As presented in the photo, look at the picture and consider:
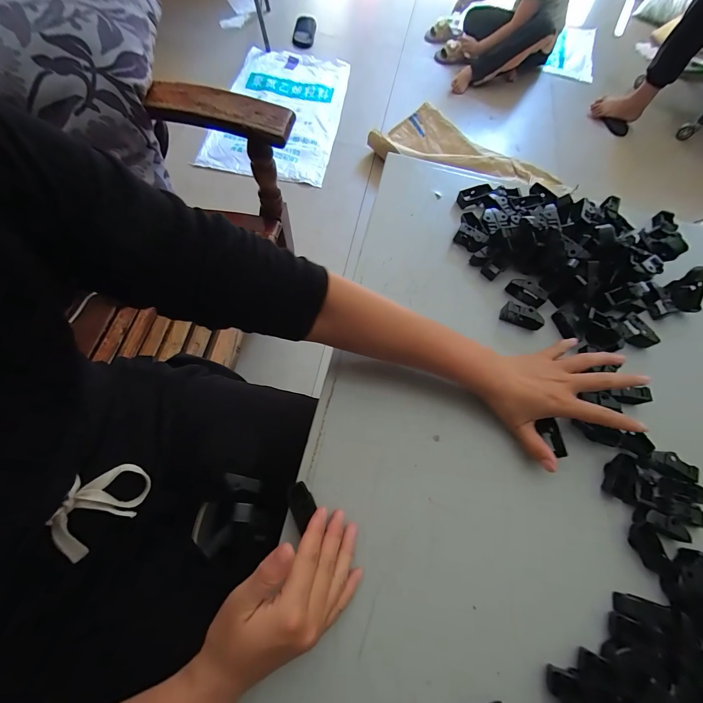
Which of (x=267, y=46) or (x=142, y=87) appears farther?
(x=267, y=46)

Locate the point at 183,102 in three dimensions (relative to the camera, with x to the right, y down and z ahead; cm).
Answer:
(-31.3, -46.3, 58.4)

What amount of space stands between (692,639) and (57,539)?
582 mm

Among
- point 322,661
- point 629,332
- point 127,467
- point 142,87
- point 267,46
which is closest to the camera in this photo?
point 322,661

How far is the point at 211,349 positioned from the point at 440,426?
492 mm

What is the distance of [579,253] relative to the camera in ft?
1.32

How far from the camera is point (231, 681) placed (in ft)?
0.71

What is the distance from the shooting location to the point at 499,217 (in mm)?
448

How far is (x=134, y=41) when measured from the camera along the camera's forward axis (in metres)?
0.56

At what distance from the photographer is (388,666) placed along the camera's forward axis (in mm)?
270

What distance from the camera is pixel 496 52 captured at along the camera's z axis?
57.07 inches

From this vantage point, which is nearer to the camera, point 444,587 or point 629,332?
point 444,587

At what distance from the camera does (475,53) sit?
1.54m

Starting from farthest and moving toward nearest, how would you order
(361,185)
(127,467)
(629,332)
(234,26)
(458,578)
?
1. (234,26)
2. (361,185)
3. (629,332)
4. (127,467)
5. (458,578)

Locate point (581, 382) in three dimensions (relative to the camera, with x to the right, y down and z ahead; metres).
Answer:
(0.239, 0.032, 0.326)

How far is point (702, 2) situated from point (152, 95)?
204.5 cm

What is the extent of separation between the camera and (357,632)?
279 mm

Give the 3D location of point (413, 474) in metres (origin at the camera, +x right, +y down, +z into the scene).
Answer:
(0.065, 0.129, 0.330)

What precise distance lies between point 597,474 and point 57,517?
54.2cm

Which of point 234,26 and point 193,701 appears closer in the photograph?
point 193,701

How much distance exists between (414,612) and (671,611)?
23.7 cm

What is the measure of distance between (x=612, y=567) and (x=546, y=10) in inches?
79.79

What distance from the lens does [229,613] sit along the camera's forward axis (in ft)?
0.76
